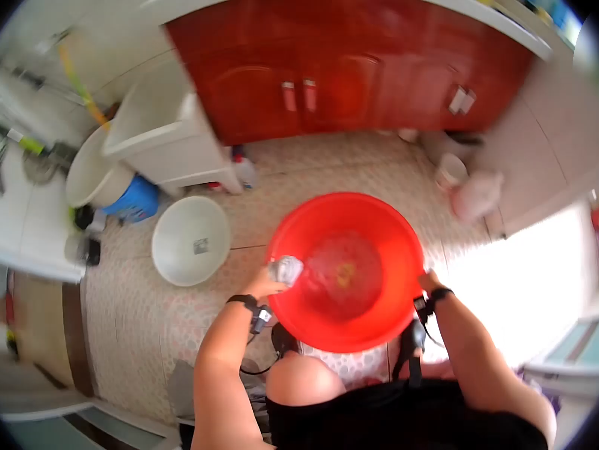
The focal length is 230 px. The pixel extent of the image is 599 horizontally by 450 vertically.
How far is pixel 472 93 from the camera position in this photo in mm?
439

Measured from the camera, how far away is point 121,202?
73.9cm

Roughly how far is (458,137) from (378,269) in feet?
2.164

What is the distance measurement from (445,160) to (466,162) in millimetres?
107

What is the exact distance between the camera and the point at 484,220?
2.632ft

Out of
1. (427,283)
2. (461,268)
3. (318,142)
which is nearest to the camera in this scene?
(427,283)

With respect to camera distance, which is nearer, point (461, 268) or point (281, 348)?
point (281, 348)

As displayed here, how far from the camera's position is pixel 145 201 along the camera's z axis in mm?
846

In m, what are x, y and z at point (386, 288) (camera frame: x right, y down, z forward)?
(0.293, 0.213, 0.713)

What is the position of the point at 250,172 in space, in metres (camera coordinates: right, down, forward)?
(-0.180, -0.194, 0.821)

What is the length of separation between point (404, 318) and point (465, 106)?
659 millimetres

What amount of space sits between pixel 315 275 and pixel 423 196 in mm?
567

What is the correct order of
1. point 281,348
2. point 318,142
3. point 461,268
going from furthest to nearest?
point 318,142 → point 461,268 → point 281,348

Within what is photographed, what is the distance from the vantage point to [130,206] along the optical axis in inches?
30.90

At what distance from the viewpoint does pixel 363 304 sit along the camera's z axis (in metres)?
0.755

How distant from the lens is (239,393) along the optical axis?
26.7 centimetres

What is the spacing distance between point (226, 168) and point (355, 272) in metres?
0.585

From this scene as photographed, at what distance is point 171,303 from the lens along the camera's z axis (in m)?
0.798

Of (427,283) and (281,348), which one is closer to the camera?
(427,283)

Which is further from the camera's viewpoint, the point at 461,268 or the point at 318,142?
the point at 318,142

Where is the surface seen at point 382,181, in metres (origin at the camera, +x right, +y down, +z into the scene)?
(0.351, -0.182, 0.918)

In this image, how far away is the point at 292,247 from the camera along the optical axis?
0.738 m

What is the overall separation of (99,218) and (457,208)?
1.759 m
